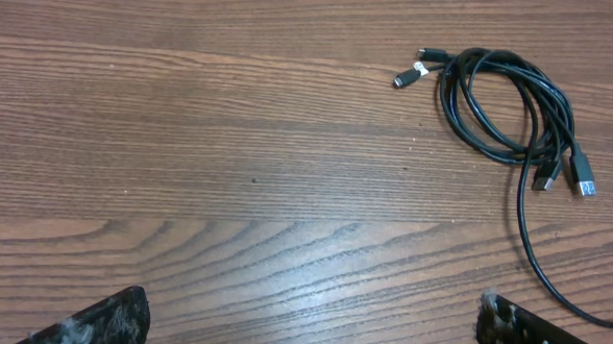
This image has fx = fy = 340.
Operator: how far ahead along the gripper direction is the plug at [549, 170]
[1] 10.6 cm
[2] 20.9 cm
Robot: 2
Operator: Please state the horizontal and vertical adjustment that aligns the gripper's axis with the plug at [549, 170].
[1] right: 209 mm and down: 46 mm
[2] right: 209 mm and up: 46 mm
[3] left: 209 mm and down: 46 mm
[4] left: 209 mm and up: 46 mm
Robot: 1
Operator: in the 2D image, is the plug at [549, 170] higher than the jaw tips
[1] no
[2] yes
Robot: 2
